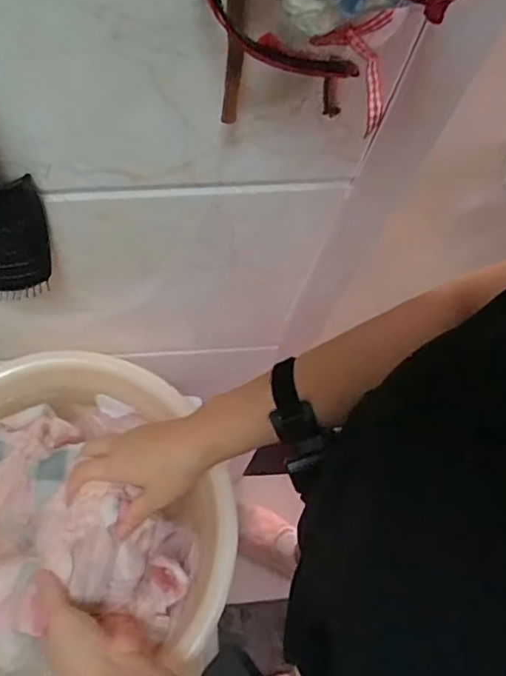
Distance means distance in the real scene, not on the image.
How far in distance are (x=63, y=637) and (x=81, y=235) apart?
0.329m

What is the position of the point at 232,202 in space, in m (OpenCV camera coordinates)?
(-0.021, -0.112, 0.446)

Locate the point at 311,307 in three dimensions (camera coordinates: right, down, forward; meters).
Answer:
(0.057, -0.038, 0.643)

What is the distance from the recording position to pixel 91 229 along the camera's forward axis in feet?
1.480

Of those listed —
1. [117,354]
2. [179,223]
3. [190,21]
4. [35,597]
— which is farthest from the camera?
[117,354]

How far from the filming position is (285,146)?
40.0cm

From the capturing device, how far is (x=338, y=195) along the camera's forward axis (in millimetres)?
464

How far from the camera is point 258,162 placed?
0.409 meters

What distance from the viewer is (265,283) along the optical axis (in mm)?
575

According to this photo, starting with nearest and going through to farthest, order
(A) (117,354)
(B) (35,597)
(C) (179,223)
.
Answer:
(C) (179,223) → (B) (35,597) → (A) (117,354)

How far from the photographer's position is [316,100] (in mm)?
365

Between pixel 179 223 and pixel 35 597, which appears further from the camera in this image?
pixel 35 597

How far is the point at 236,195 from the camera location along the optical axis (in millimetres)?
439

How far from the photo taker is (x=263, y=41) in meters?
0.290

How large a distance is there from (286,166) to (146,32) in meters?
0.153

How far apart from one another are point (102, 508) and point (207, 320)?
0.769 ft

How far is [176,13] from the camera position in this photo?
0.290m

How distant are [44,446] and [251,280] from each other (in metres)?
0.290

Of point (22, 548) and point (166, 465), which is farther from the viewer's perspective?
point (22, 548)

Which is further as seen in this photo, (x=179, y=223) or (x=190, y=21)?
(x=179, y=223)

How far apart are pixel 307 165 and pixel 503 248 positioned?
6.338 feet

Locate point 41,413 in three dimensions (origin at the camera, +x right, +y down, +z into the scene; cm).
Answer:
(-24.5, 8.3, 60.6)

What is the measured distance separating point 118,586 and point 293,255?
36.0 cm
